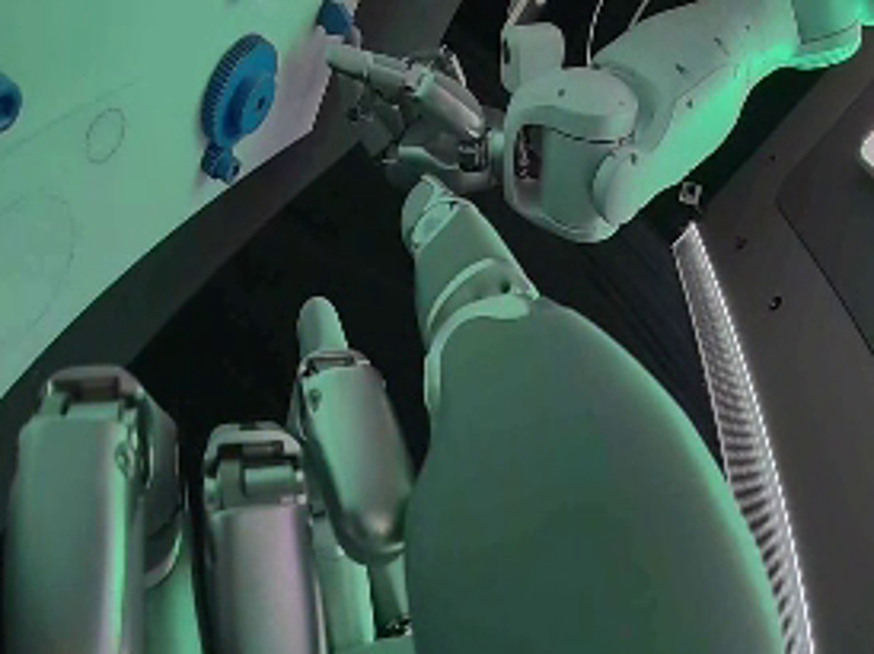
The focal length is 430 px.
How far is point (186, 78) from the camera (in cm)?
18.1
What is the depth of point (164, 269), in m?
0.280
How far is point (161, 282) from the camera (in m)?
0.284
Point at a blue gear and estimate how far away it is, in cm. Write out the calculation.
Position in the image: (244, 87)
Endpoints: (214, 146), (266, 40)
Size in the image = sqrt((266 - 214)^2 + (146 - 40)^2) = 118 px
Physical size ≈ 6.0 cm
Depth = focal length * physical size / size in the image = 430 * 6.0 / 118 = 21.9 cm
